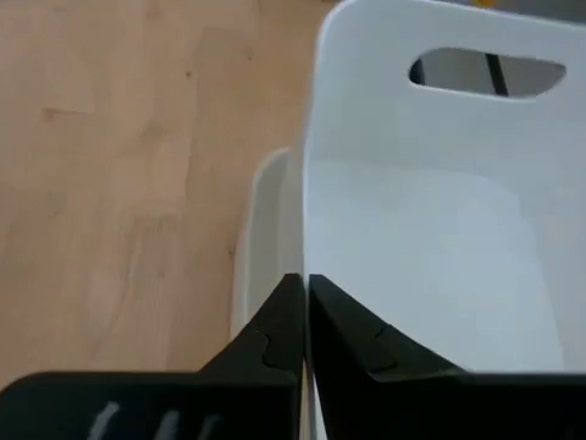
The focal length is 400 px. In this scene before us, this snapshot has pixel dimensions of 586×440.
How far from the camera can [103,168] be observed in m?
0.23

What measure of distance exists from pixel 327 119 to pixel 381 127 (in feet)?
0.10

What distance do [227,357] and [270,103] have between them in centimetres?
25.0

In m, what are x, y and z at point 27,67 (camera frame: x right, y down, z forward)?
(-0.168, -0.096, 0.239)

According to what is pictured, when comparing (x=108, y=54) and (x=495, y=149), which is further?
(x=108, y=54)

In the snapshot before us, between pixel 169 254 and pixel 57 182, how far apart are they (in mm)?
76

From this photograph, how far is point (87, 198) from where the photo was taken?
221 mm

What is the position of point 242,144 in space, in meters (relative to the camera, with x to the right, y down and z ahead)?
(-0.035, -0.051, 0.267)

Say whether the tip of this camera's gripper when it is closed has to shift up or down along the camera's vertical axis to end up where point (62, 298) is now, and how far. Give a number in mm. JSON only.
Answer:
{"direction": "down", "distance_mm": 22}

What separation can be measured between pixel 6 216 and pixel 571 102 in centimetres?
29.5

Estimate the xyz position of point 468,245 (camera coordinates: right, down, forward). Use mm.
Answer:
(96, 14, 225)

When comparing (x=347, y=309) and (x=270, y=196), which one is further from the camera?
(x=270, y=196)

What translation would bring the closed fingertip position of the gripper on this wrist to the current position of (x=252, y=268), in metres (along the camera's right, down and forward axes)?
(-0.027, 0.009, 0.120)

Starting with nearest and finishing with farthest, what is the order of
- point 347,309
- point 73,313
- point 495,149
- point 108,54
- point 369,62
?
point 347,309 < point 369,62 < point 73,313 < point 495,149 < point 108,54

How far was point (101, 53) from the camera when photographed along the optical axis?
0.26 meters

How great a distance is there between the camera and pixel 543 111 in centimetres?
20.5

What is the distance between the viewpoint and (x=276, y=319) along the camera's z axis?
76mm

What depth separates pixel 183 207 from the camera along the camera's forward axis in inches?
9.34

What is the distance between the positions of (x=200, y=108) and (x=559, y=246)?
0.23 metres

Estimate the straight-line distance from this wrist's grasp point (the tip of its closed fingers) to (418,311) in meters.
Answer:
0.12

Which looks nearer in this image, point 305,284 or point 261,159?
point 305,284

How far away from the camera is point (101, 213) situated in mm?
220

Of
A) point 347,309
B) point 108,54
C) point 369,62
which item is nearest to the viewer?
point 347,309

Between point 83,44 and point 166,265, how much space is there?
16.5 centimetres

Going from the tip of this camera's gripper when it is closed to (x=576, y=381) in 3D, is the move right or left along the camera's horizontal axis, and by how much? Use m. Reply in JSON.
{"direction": "right", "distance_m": 0.022}

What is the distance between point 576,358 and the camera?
0.723 ft

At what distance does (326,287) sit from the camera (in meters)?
0.10
